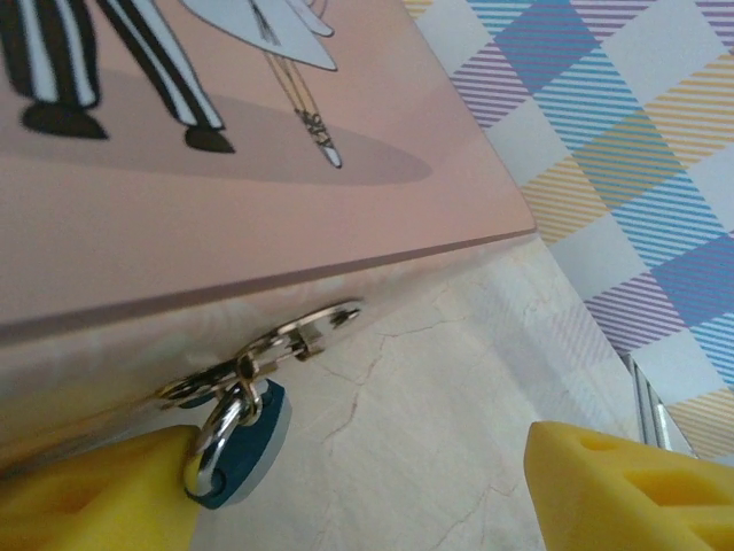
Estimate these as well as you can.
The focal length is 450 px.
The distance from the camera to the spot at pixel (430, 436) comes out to 7.6in.
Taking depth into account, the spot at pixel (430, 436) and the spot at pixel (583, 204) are 18.8in apart.
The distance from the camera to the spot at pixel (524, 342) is 13.1in.
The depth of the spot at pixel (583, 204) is 22.3in.
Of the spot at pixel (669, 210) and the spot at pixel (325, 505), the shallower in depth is the spot at pixel (325, 505).
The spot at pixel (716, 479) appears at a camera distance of 2.6in.
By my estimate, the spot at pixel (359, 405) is 6.7in from the camera.
